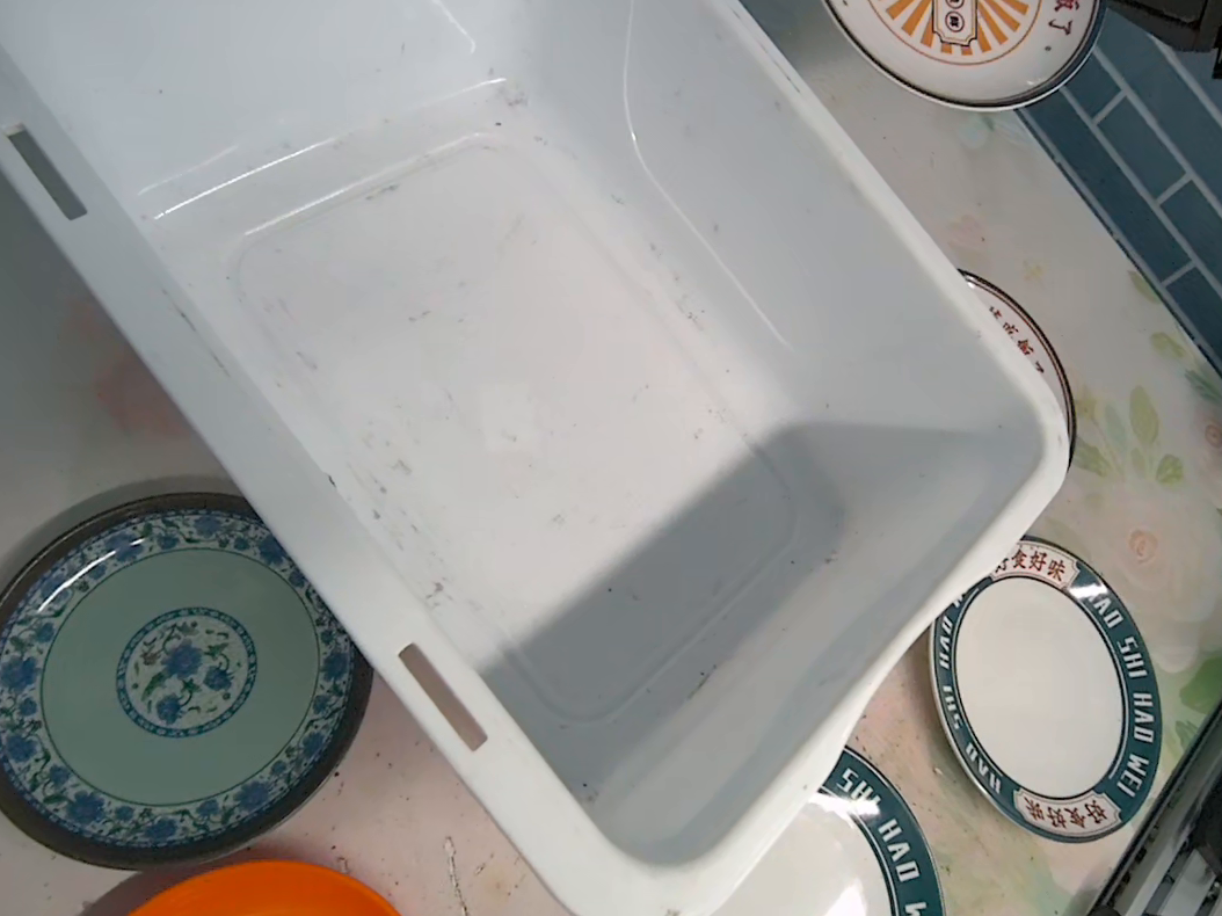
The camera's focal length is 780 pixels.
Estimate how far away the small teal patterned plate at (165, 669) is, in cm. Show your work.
Real size ~ 14.8 cm
Edges: (45, 549), (258, 833)
Size in pixels = sqrt((258 - 45)**2 + (833 - 549)**2) = 355 px
Distance = focal length * real size / size in pixels = 780 * 14.8 / 355 = 32.5 cm
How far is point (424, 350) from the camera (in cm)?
42.7
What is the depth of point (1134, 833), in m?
0.513
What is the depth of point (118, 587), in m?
0.350
